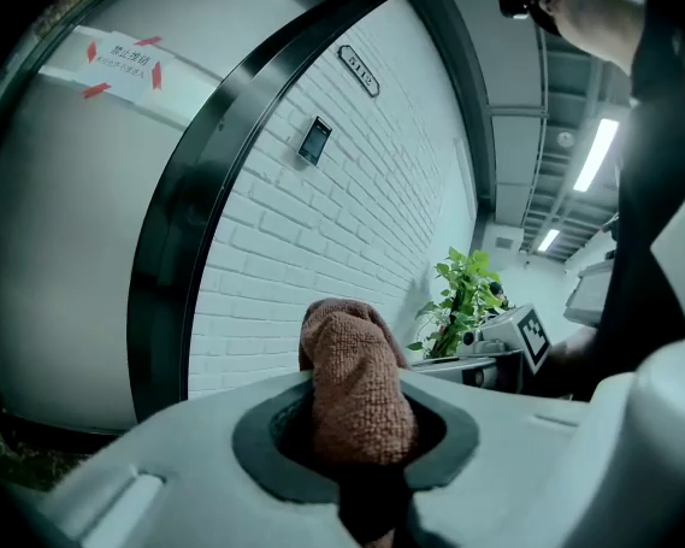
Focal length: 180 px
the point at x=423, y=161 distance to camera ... 100 cm.
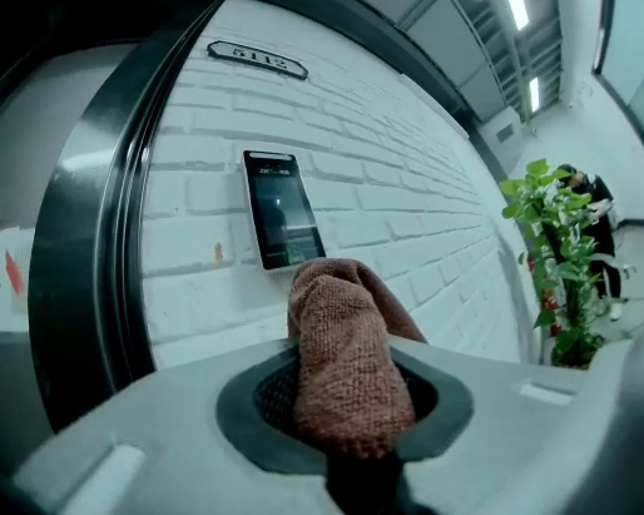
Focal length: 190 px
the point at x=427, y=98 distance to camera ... 123 cm.
